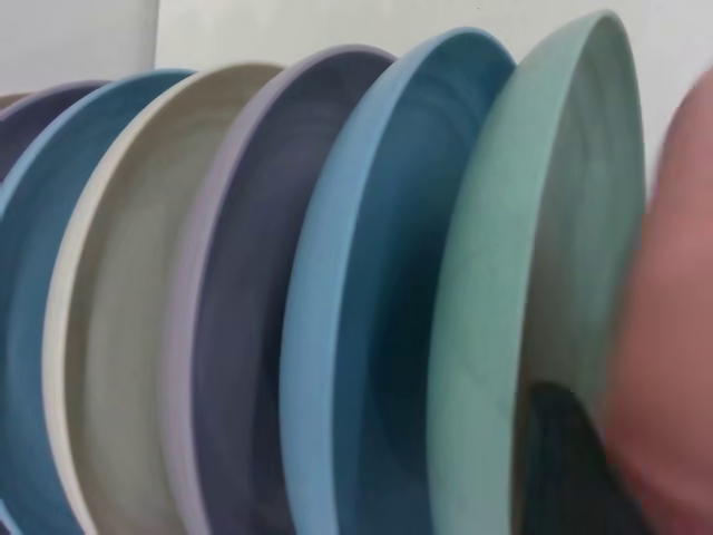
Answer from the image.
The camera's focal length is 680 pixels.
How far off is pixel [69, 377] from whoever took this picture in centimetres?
18.1 centimeters
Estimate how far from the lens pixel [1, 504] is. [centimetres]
20.1 centimeters
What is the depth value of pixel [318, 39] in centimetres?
38.6 centimeters
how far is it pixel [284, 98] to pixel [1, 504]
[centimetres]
14.4 centimeters
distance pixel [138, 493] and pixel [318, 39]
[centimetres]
27.5 centimeters
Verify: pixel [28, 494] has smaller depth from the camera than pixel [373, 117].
no
